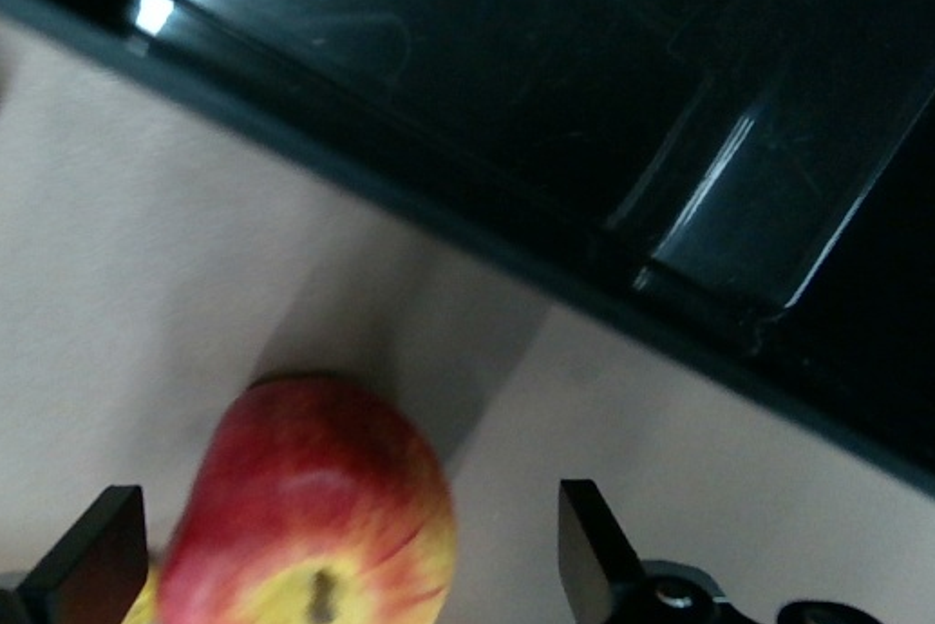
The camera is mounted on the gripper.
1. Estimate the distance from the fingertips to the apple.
roughly 0.9 inches
